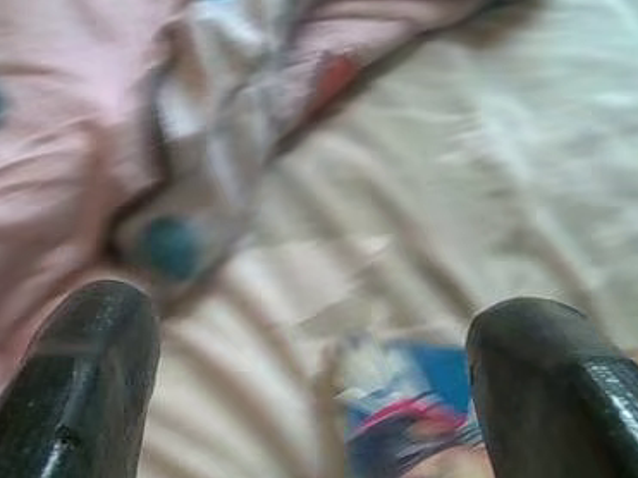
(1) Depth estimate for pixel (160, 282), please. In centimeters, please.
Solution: 21.9 centimeters
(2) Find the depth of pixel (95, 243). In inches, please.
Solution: 8.0 inches
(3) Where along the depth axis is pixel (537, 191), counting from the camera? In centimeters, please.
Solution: 31.0 centimeters
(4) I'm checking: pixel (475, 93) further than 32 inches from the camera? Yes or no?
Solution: No
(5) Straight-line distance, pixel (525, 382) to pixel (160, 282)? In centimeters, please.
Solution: 15.7 centimeters
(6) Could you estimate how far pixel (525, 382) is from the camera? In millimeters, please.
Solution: 81 millimeters
